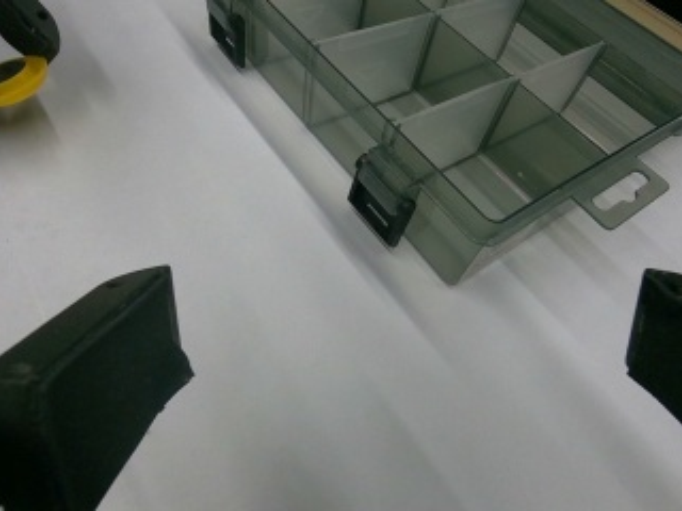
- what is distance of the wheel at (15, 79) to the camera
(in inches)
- 6.5 inches, roughly.
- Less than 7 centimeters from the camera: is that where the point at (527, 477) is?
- No.
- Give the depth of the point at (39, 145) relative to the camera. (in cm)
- Estimated at 18.1 centimeters.
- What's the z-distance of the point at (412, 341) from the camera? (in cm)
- 15.6 centimeters or so.
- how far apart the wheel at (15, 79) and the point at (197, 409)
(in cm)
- I'd say 13.1 centimeters.
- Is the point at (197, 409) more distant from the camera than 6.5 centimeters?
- Yes.
